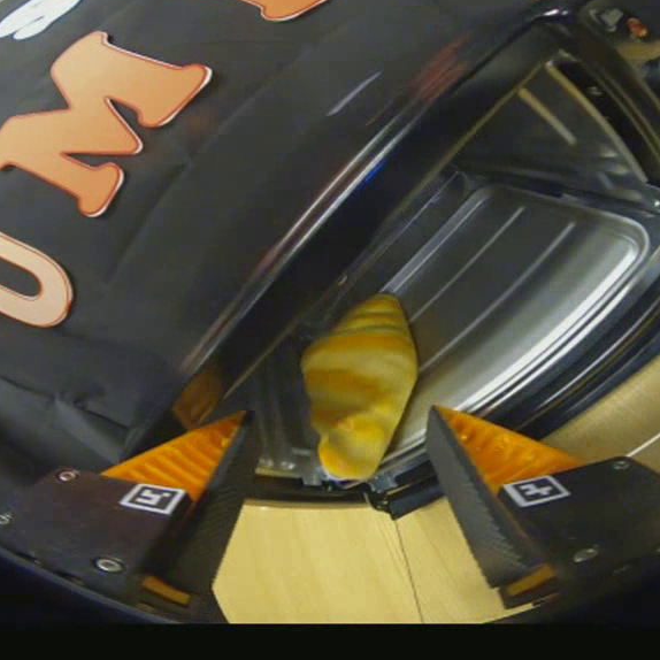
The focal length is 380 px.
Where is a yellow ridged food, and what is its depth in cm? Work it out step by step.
Position in the image: (357, 362)
Edges: (310, 398), (415, 378)
Size in pixels = √((415 − 310)² + (398 − 378)²) = 107 px
Physical size ≈ 6.3 cm
Distance = focal length × physical size ÷ size in pixels = 380 × 6.3 ÷ 107 = 22.4 cm
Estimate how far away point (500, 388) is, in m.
0.16
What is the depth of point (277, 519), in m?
0.35
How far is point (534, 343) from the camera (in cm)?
15.7
